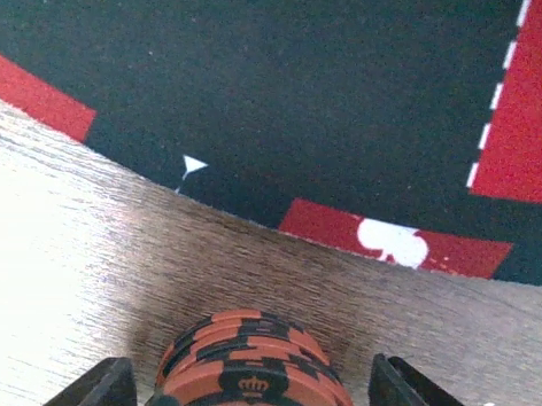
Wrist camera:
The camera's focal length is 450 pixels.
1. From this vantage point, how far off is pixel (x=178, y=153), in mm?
Approx. 85mm.
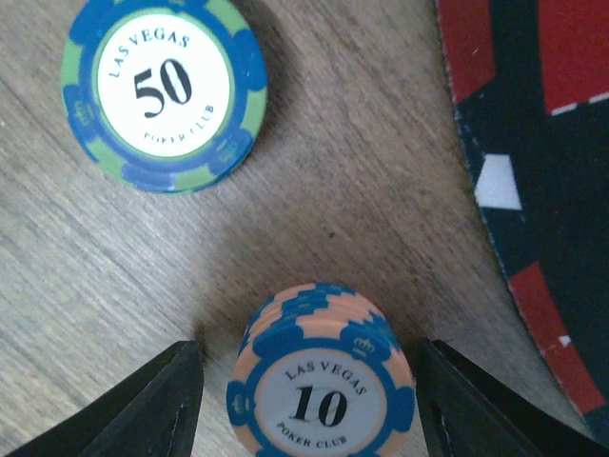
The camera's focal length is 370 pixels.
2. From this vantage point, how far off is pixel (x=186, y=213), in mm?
Approx. 90mm.
